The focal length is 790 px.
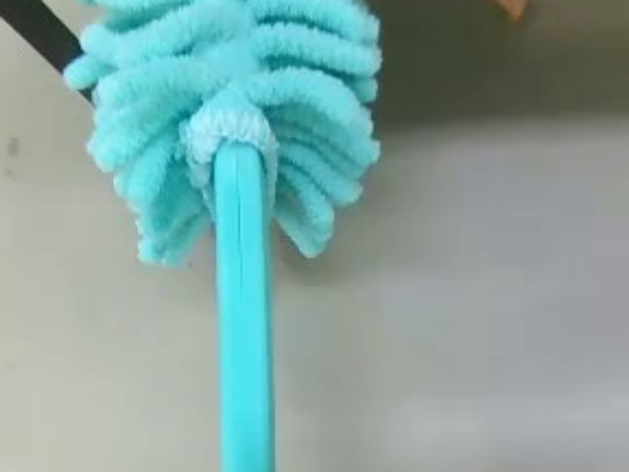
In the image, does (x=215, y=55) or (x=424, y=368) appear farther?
(x=424, y=368)

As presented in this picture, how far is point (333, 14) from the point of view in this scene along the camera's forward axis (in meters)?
0.154

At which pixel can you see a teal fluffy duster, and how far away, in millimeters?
(232, 5), 149 millimeters

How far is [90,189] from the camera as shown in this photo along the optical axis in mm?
294

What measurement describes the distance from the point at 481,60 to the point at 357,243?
0.082 meters

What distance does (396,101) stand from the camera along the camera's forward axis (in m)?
0.279

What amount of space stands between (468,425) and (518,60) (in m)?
0.129

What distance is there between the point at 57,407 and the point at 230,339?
160 mm

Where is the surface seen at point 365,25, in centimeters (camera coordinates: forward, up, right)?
(15.7, 4.3, 1.1)

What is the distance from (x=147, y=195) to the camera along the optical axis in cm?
15.5

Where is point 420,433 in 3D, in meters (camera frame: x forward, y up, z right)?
(0.241, -0.061, 0.034)

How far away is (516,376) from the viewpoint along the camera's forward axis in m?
0.240

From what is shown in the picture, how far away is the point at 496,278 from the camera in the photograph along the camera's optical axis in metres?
0.251

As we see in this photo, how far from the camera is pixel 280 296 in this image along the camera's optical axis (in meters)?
0.265

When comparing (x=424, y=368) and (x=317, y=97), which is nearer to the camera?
(x=317, y=97)

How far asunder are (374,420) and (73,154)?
0.156 metres

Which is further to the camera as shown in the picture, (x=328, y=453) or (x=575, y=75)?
(x=575, y=75)

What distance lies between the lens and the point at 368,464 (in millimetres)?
241
